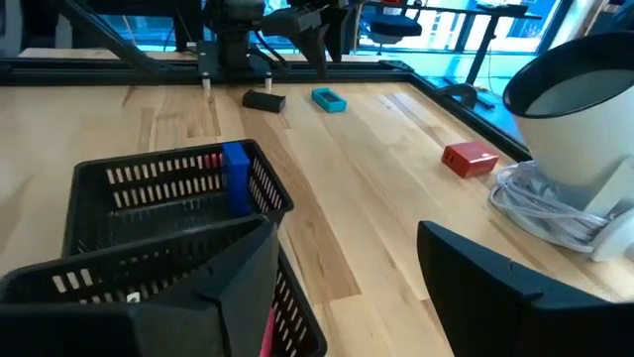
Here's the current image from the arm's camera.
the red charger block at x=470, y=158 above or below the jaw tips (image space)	above
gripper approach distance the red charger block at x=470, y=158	29.4 cm
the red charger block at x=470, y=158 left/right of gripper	right
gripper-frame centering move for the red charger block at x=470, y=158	right 17.4 cm and down 6.3 cm
